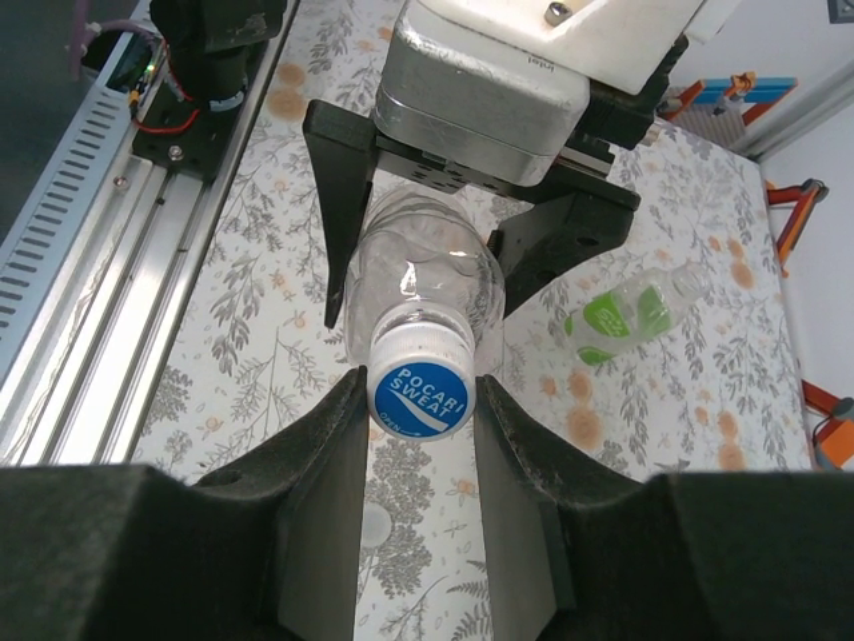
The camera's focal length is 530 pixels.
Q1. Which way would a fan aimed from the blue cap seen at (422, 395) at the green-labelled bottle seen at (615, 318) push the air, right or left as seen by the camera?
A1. right

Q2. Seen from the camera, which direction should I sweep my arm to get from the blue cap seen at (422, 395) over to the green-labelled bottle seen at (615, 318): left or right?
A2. right

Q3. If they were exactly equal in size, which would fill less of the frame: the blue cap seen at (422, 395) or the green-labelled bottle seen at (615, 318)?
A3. the green-labelled bottle

